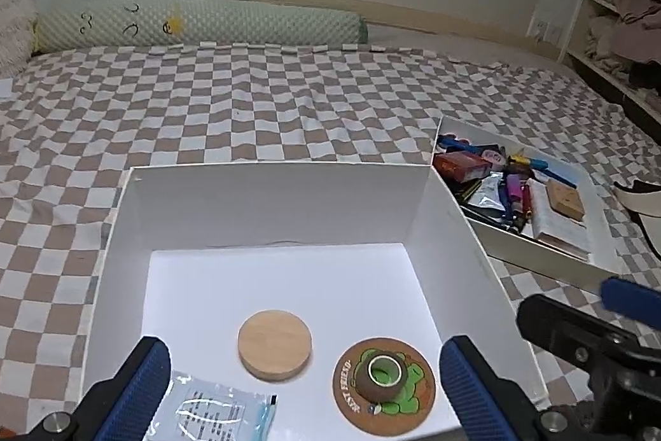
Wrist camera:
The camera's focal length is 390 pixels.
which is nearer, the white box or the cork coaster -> The cork coaster.
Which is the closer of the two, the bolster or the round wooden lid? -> The round wooden lid.
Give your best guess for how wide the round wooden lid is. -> 68 millimeters.
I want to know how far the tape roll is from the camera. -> 325 millimeters.
